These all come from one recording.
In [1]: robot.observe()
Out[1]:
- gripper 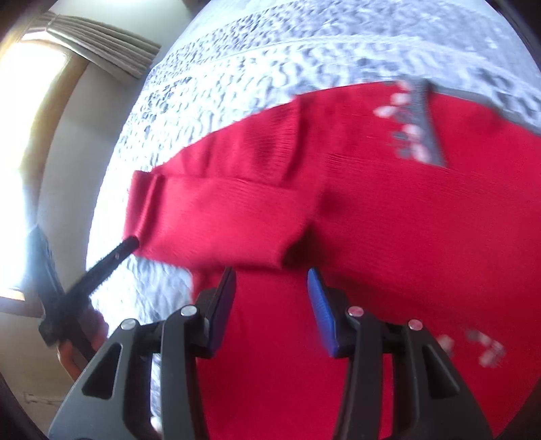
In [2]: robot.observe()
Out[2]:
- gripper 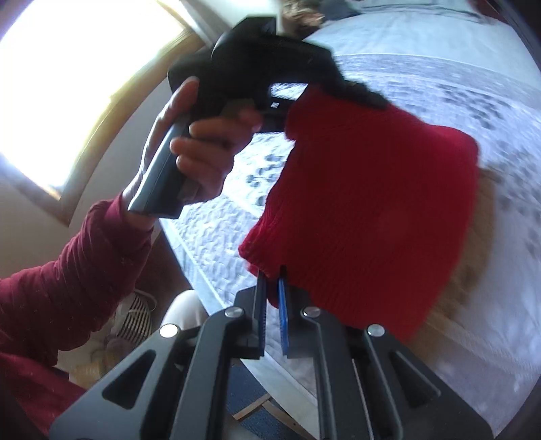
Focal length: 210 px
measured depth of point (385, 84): 14.3 inches
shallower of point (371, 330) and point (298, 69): point (371, 330)
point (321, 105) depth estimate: 5.9 inches
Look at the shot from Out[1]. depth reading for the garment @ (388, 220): 4.4 inches
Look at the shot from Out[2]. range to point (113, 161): 40.5 inches
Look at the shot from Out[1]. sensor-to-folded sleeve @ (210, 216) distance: 6.8 inches
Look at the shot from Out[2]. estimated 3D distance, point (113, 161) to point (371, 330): 59.4 inches
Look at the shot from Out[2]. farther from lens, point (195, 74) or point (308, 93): point (308, 93)
